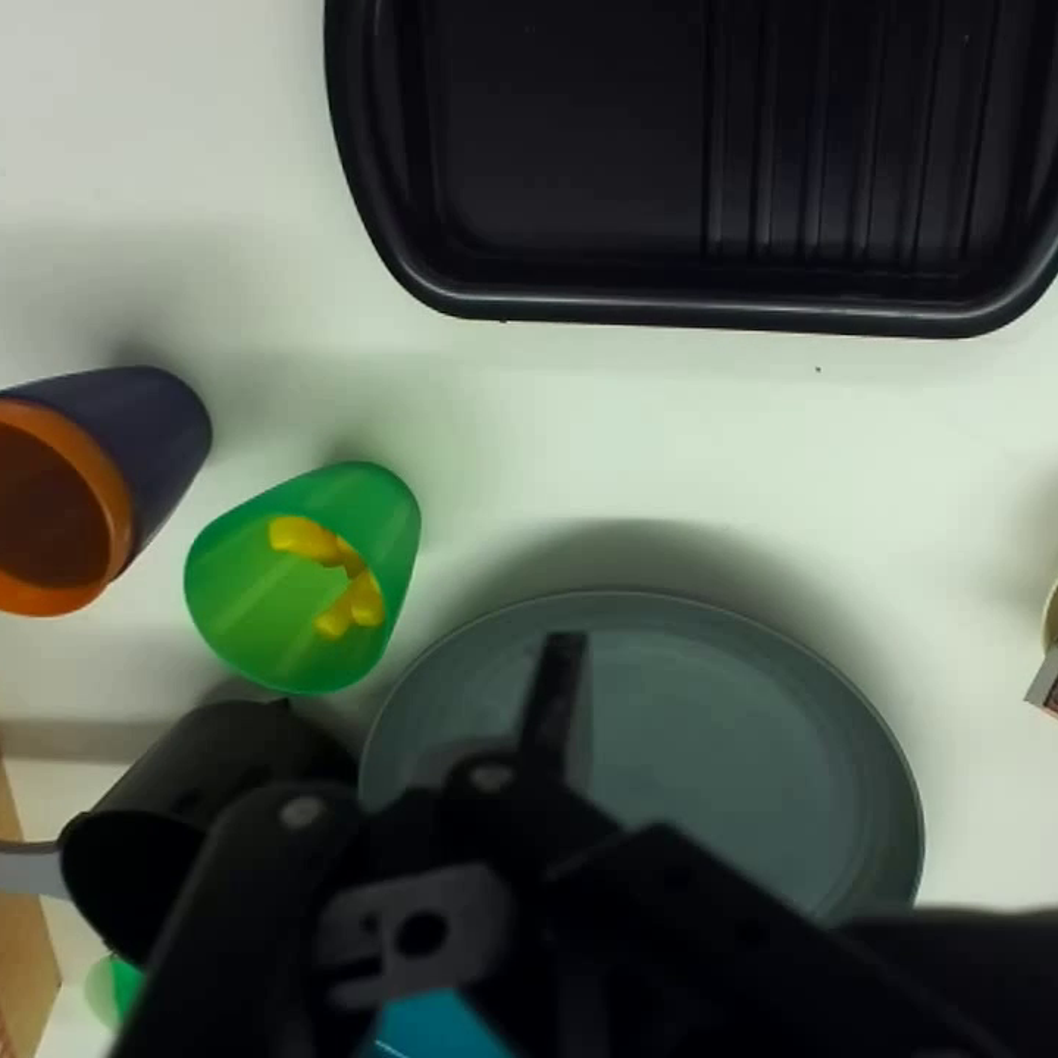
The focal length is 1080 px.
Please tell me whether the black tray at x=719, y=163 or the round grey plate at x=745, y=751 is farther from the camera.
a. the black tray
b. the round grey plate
b.
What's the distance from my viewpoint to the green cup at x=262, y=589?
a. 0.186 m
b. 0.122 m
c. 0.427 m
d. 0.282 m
c.
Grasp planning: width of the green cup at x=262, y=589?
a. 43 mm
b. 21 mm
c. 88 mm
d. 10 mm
c.
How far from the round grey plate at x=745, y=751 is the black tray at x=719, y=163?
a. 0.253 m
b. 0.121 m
a.
